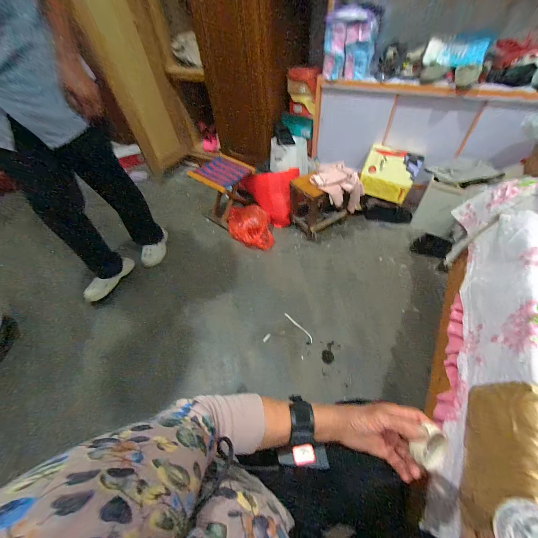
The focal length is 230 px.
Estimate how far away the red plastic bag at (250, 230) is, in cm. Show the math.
Edge pixels: (227, 226), (269, 226)
True size ~ 25.1 cm
Apparent size = 269 - 227 = 42 px
Distance from the camera = focal length * true size / apparent size = 230 * 25.1 / 42 = 137.5 cm
